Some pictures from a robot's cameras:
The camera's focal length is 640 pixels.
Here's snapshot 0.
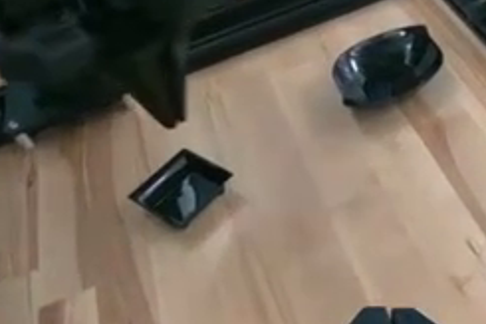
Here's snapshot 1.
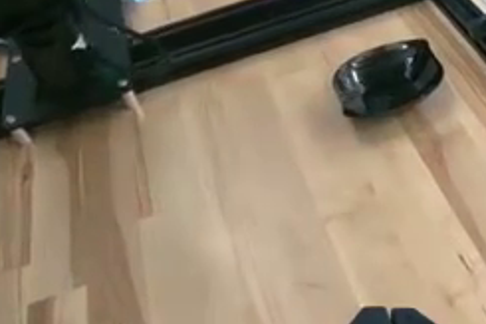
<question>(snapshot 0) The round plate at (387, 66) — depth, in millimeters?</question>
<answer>The distance from the camera to the round plate at (387, 66) is 525 mm.</answer>
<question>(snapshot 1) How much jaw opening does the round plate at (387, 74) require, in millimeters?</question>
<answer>The real-world width of the round plate at (387, 74) is close to 89 mm.</answer>
